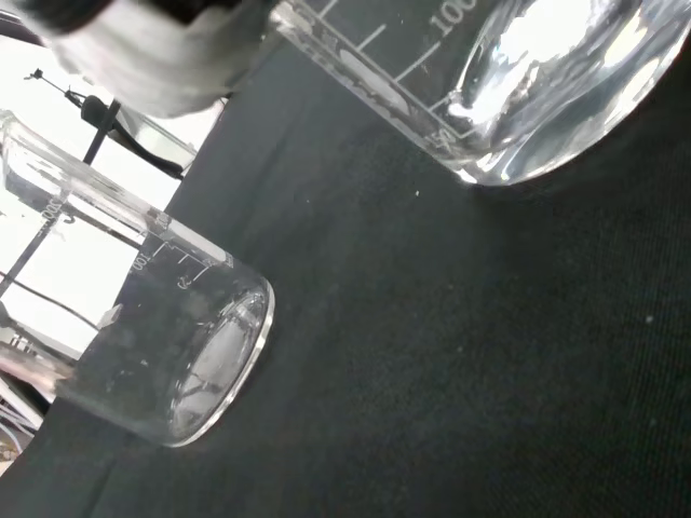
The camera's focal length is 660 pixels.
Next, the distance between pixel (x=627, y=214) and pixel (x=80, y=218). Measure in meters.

0.143 m

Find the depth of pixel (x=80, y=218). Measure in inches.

7.3 in

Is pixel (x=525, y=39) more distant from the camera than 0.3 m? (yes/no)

No

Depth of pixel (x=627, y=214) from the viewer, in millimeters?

110 mm

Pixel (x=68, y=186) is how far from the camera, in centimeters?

18.5 cm

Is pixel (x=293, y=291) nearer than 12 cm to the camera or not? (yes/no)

No

